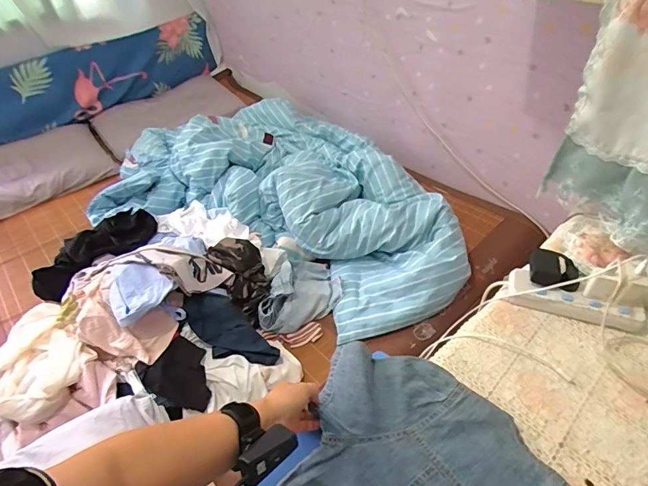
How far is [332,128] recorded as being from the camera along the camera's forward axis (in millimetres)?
1590

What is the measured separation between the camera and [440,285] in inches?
42.53

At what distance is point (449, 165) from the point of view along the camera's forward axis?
1481 millimetres

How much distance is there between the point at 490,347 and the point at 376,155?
2.631 ft

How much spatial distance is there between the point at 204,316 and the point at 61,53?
1.487m

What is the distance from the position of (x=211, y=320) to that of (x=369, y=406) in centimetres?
60.1

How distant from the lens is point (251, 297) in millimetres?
1059

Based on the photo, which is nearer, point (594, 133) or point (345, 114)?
point (594, 133)

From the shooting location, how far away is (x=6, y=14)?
158.6 centimetres

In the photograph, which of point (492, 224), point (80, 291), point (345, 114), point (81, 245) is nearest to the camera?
point (80, 291)

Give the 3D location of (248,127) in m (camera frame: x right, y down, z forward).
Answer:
(-0.321, -0.490, 1.651)

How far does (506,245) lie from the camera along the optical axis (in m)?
1.290

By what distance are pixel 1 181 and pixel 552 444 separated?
2.113 m

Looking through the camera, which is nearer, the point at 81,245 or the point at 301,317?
the point at 301,317

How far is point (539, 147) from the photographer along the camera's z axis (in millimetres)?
1210

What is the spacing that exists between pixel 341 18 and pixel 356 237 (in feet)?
3.068

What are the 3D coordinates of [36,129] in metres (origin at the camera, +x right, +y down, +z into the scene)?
(-1.345, -0.530, 1.785)

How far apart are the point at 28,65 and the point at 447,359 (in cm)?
197.2

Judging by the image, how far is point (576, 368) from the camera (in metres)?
0.642

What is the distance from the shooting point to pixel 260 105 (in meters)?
1.754

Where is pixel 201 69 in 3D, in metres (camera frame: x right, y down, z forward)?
(-0.686, -0.971, 2.171)

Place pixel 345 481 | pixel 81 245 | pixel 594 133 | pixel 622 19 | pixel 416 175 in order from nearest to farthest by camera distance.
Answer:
pixel 345 481 < pixel 622 19 < pixel 594 133 < pixel 81 245 < pixel 416 175

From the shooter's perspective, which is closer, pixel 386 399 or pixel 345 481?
pixel 345 481
